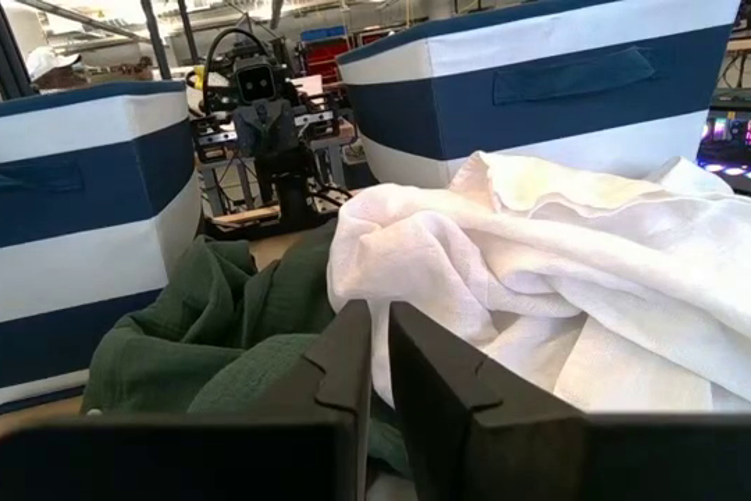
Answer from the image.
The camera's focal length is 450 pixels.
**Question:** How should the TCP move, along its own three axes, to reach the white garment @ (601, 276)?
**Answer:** 11.0 cm to the right / 2.6 cm down / 9.0 cm forward

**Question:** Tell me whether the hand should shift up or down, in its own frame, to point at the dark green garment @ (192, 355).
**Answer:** Down

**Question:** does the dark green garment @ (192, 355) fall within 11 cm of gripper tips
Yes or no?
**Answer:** No

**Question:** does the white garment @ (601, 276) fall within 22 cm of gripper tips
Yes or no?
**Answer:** Yes

